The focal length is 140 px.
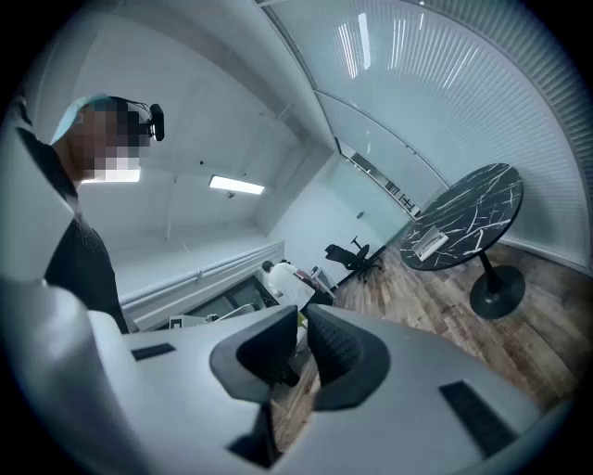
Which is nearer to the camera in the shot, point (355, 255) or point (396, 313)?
point (396, 313)

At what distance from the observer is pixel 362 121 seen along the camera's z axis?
119.9 cm

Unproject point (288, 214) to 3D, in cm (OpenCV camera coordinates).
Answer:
(-37.4, -56.8, 380.3)

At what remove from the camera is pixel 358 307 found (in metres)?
1.973

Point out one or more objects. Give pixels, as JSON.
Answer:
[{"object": "tiny glasses case", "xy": [431, 245]}]

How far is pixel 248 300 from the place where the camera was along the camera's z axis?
2813 millimetres

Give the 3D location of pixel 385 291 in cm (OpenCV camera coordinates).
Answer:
(119.2, 80.5, 173.3)

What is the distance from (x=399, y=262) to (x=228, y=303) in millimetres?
3248

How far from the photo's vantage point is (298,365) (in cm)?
162.1

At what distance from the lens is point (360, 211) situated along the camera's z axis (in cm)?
307.6

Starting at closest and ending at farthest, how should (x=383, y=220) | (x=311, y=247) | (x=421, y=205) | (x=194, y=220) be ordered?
(x=421, y=205) → (x=194, y=220) → (x=383, y=220) → (x=311, y=247)

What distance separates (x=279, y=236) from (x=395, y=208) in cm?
307.9

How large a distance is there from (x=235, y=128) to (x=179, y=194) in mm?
1507

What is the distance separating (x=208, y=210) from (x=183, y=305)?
1955 mm

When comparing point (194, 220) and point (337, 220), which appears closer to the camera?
point (194, 220)

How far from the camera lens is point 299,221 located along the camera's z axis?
3.698 meters

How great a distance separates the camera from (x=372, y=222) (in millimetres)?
3004

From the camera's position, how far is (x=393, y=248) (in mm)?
2654
